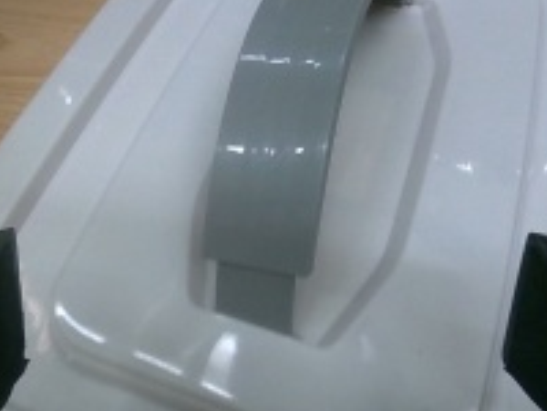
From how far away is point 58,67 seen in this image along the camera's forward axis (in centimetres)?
17.9

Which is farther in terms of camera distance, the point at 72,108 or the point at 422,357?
the point at 72,108

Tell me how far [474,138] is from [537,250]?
9.5 cm

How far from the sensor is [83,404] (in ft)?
0.39

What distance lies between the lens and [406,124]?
181 millimetres

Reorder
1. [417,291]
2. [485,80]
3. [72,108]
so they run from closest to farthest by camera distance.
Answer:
[417,291], [72,108], [485,80]

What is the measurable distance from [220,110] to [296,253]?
0.07 m

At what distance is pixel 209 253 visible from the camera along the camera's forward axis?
12.7 centimetres

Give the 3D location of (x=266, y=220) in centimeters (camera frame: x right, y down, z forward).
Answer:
(-0.2, 0.3, 12.4)

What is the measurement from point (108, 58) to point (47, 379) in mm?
104

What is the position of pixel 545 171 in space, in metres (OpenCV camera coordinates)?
(0.073, -0.009, 0.172)

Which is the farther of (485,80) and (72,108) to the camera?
(485,80)

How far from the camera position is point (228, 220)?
0.413 feet

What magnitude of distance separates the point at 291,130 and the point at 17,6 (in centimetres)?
14.2

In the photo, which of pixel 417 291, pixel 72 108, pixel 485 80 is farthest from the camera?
pixel 485 80

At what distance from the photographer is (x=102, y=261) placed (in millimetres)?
144

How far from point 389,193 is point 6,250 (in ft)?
0.36

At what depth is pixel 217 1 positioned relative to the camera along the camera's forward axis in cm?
20.8

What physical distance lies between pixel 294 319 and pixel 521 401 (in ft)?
0.17

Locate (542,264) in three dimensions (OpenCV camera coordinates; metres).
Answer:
(0.037, 0.008, 0.087)

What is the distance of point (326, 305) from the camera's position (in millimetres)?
138

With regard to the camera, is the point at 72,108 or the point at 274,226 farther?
the point at 72,108

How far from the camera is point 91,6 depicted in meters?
0.21
